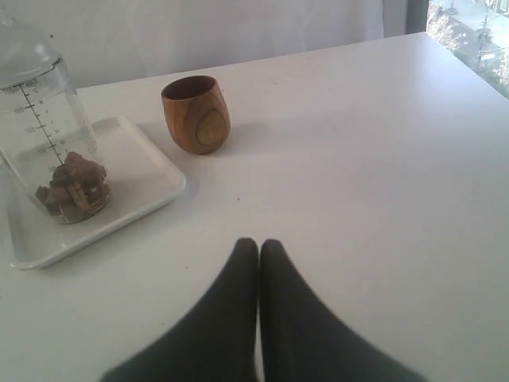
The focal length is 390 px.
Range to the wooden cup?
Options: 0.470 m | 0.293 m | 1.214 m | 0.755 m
0.470 m
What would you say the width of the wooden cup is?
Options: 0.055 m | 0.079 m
0.079 m
